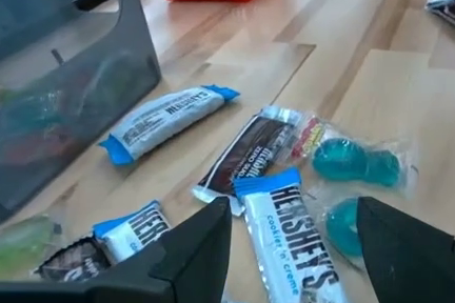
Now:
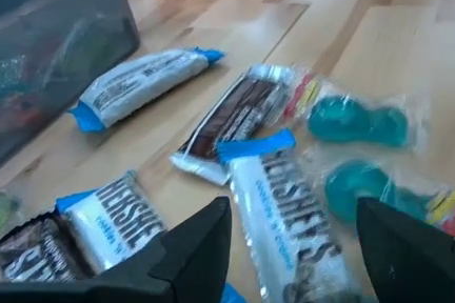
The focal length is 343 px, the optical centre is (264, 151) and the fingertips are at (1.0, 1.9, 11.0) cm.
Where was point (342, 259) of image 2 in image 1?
[340, 286]
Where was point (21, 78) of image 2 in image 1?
[57, 111]
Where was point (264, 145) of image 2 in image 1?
[274, 182]
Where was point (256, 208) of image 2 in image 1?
[267, 239]
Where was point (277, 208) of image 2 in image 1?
[285, 240]
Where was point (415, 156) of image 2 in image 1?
[405, 196]
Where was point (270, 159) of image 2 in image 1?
[279, 195]
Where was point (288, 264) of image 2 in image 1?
[295, 289]
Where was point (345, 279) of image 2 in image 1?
out of view
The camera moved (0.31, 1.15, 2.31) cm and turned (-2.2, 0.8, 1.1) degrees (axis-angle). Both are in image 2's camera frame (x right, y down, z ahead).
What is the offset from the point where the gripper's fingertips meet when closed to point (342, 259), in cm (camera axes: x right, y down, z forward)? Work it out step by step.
In image 1: (340, 286)
Lens distortion: small, but the point shifts too little to triangulate reliably
Depth by eye ≈ 10.5 cm
Right of the camera = (x - centre x) × depth / focal length = (342 - 264) × 10.5 / 343 = 2.4 cm
Down from the camera = (y - centre y) × depth / focal length = (259 - 151) × 10.5 / 343 = 3.3 cm
From the fingertips = (right, down, depth) - fingertips = (2.4, 3.3, 10.5) - (1.0, 1.9, 11.0) = (1.4, 1.4, -0.5) cm
Between the fingers? maybe
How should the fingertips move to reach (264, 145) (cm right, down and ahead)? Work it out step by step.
In image 1: (274, 182)
Lens distortion: small
Without the rotation = (274, 182) rotated by (2.2, -0.8, -1.1) degrees = (270, 169)
Shift in y = 169 - 145 = 24 px
Pixels from centre = 169 - 151 = 18 px
Depth = (focal length × move down - pixels from centre × move ahead) / shift = (343 × 1.15 - 18 × 2.31) / 24 = (394.45 - 41.58) / 24 = 352.87 / 24 = 14.7 cm
Right of the camera = (x - centre x) × depth / focal length = (264 - 264) × 14.7 / 343 = 0.0 cm
Down from the camera = (y - centre y) × depth / focal length = (145 - 151) × 14.7 / 343 = -0.3 cm
From the fingertips = (right, down, depth) - fingertips = (0.0, -0.3, 14.7) - (1.0, 1.9, 11.0) = (-1.0, -2.2, 3.7) cm
Between the fingers? no
